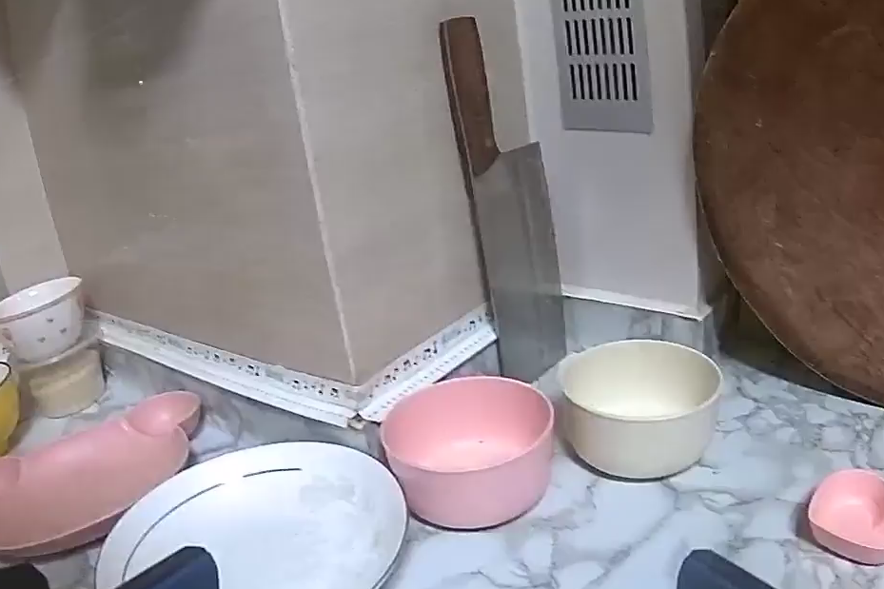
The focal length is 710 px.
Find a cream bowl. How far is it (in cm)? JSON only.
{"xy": [638, 396], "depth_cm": 52.6}
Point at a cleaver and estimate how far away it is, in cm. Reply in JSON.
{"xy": [505, 186], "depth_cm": 53.0}
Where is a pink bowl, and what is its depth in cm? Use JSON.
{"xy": [468, 447], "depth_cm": 50.7}
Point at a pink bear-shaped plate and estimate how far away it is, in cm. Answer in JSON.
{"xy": [56, 499], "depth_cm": 52.1}
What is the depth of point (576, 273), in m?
0.61
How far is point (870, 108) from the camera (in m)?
0.39
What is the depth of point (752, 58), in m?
0.41
